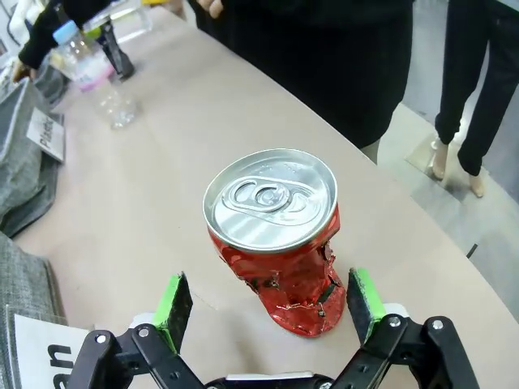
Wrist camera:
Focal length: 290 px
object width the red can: 0.043 meters
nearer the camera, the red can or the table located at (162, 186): the red can
